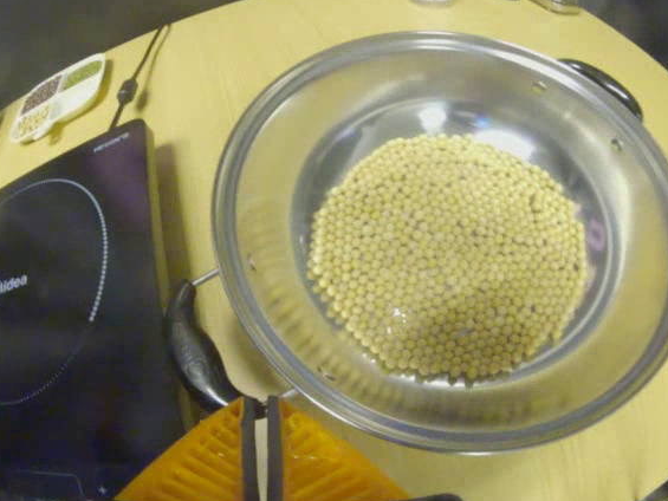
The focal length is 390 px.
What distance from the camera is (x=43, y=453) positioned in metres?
0.14

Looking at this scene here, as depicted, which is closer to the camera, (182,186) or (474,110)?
(474,110)

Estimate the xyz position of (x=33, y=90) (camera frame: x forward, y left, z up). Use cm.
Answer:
(38.9, 43.7, 28.4)

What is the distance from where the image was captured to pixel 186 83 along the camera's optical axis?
362 millimetres

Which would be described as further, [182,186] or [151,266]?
[182,186]

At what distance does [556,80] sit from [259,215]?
0.23 m

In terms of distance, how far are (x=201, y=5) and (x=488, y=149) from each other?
479 millimetres

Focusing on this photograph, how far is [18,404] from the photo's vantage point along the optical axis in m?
0.16

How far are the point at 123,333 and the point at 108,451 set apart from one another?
3.09 inches

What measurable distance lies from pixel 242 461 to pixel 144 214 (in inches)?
7.29

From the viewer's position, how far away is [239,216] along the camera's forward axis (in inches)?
7.55

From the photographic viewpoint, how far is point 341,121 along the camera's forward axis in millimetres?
249

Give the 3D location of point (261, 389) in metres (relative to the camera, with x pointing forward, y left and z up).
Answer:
(0.216, 0.041, -0.097)

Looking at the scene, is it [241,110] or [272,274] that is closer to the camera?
[272,274]

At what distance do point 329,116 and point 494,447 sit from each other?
23.4cm

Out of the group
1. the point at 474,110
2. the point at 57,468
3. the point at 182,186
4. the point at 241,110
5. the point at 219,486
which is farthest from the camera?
the point at 241,110

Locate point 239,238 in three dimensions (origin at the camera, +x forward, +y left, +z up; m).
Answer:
(0.186, 0.047, 0.007)

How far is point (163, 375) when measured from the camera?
17.1 centimetres

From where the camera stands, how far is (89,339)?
180mm

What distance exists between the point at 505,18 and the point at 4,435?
2.241 ft

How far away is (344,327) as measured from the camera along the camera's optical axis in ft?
0.73

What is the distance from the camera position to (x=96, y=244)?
21.0 cm

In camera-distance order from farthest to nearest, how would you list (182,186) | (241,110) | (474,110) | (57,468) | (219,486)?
1. (241,110)
2. (182,186)
3. (474,110)
4. (57,468)
5. (219,486)
